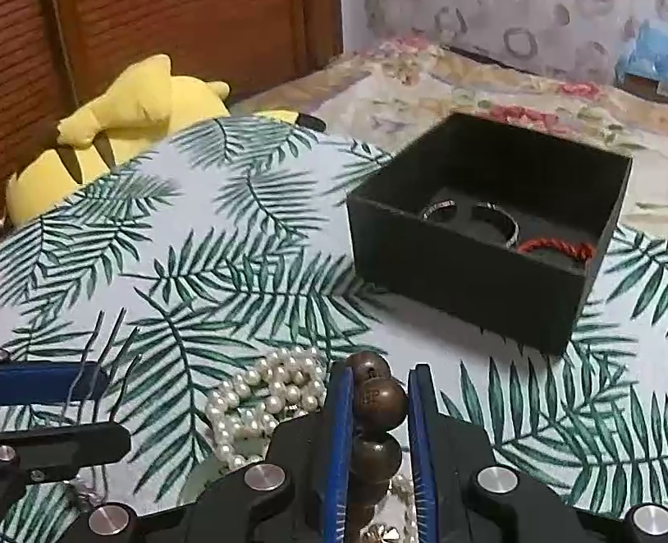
**How far does the spot at pixel (601, 222) sit from the spot at pixel (188, 416)? I need it in mm.**
272mm

**the depth at the spot at pixel (248, 105)? I need it in mm.**
1082mm

**Compare the depth of the spot at pixel (601, 222) and the spot at pixel (136, 134). Which is farther?**
the spot at pixel (136, 134)

**The spot at pixel (167, 333) or the spot at pixel (629, 466), farther from camera?**
the spot at pixel (167, 333)

